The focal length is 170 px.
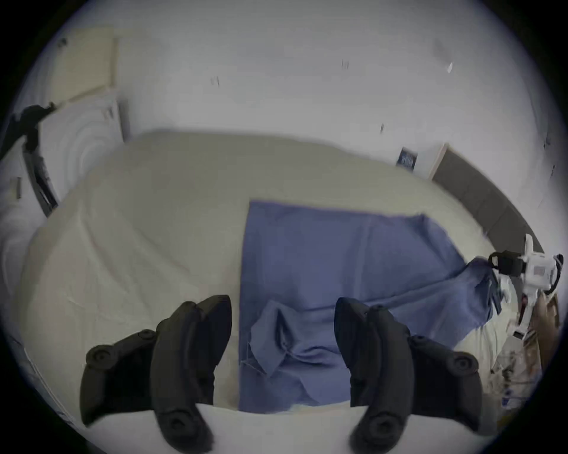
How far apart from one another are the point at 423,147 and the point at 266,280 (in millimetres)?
1374

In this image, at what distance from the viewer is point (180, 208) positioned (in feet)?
0.87

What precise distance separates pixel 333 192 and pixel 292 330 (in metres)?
0.34

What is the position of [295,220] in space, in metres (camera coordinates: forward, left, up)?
(0.297, -0.020, 0.013)

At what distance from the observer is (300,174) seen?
442 mm

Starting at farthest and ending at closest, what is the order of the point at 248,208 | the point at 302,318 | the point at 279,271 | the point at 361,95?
the point at 361,95, the point at 248,208, the point at 279,271, the point at 302,318

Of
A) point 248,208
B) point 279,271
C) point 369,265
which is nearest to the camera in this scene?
point 279,271

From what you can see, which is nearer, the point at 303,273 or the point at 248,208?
the point at 303,273

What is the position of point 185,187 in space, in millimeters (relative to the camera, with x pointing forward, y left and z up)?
(309, 209, 84)

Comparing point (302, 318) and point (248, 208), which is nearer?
point (302, 318)

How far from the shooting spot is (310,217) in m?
0.31

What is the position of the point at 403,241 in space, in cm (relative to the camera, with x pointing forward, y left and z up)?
(32.2, -27.5, -3.1)

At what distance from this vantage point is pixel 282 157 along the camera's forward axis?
1.685 ft

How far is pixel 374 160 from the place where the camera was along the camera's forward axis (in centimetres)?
82.2

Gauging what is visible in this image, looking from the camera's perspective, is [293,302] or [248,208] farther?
[248,208]

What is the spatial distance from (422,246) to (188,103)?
3.801ft

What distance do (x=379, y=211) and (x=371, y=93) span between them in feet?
2.54

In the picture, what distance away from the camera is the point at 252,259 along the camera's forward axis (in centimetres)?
22.8

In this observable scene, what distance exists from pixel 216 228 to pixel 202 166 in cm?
23.0

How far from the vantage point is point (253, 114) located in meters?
0.73

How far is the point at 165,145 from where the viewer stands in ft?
1.52

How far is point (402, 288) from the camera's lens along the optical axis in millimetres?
236

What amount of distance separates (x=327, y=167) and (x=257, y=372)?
0.56 meters
